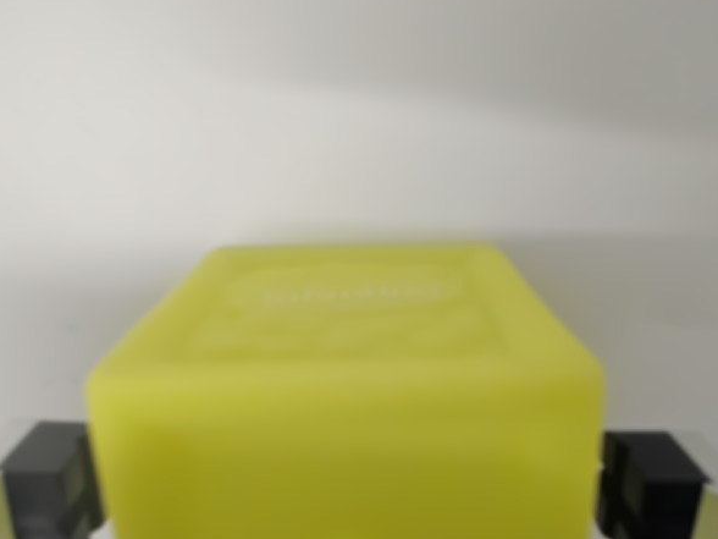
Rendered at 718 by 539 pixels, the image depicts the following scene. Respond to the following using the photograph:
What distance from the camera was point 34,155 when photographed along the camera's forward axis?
0.366 feet

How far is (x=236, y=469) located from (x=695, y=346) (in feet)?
0.311

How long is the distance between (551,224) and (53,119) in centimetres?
9.1

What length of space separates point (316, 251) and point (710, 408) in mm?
85

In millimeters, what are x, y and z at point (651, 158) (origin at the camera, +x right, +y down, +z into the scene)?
(52, -20, 111)

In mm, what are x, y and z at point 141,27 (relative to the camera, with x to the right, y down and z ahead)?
(-37, -41, 105)

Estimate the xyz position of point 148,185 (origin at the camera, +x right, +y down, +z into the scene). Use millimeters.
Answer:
(-38, -15, 113)

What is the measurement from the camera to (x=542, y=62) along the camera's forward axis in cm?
10.6

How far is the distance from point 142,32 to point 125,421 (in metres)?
0.070

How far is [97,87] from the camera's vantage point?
10.8 cm

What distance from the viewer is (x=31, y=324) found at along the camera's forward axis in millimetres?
121

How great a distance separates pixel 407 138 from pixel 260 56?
0.029 m

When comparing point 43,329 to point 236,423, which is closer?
point 236,423

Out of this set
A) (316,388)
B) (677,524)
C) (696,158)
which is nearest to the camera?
(316,388)

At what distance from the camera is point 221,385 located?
0.065 m

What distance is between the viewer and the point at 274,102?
108 mm

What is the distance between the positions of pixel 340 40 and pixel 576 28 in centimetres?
4.0

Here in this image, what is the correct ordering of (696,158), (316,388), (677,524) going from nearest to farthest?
1. (316,388)
2. (677,524)
3. (696,158)

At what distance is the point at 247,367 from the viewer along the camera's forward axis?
0.067 metres

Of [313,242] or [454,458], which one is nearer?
[454,458]

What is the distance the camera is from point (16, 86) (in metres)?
0.108

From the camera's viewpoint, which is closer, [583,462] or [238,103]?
[583,462]

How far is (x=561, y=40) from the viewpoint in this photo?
0.105 metres
